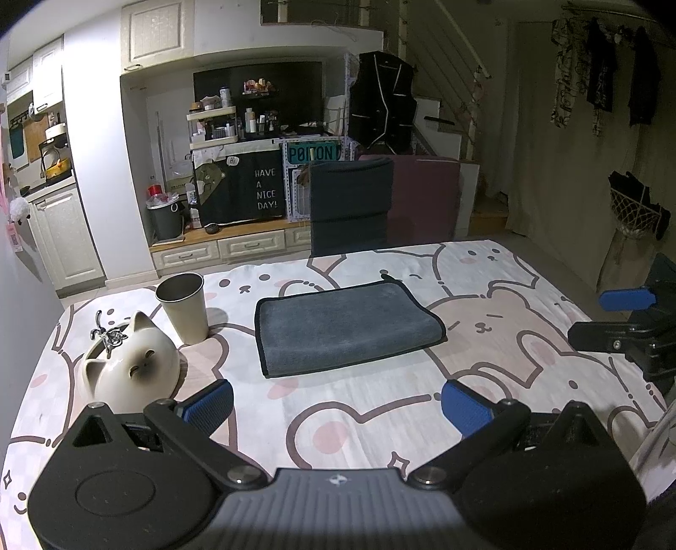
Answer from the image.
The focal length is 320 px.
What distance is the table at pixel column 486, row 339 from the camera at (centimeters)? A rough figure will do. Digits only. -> 53
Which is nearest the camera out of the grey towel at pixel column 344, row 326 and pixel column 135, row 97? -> grey towel at pixel column 344, row 326
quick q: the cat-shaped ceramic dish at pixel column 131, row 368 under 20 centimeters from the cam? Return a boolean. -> False
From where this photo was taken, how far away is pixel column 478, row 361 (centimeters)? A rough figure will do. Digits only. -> 49
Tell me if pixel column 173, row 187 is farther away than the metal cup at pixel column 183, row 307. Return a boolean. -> True
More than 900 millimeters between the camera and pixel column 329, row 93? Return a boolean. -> True
